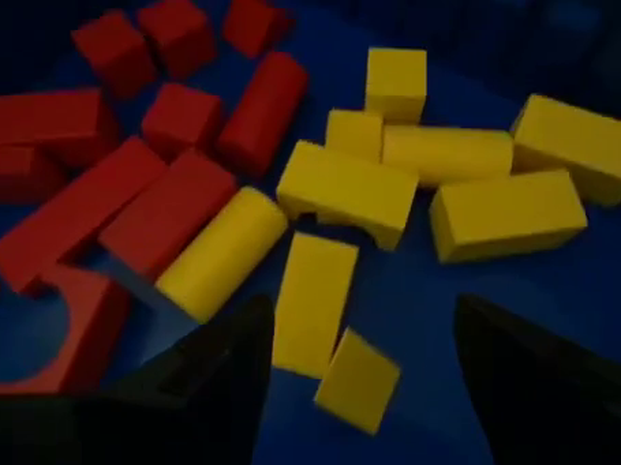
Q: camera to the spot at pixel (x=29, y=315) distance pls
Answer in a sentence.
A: The z-distance from the camera to the spot at pixel (x=29, y=315) is 211 mm.
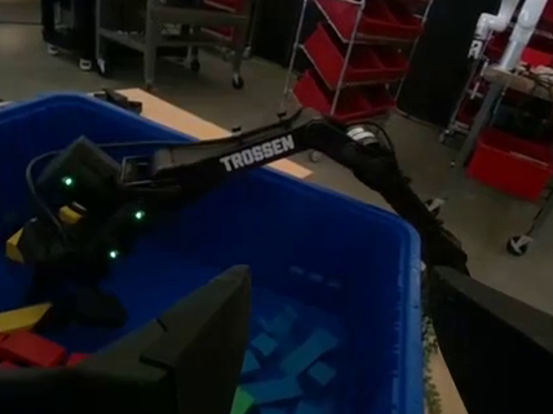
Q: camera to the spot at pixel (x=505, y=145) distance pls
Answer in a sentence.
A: The z-distance from the camera to the spot at pixel (x=505, y=145) is 2529 mm.
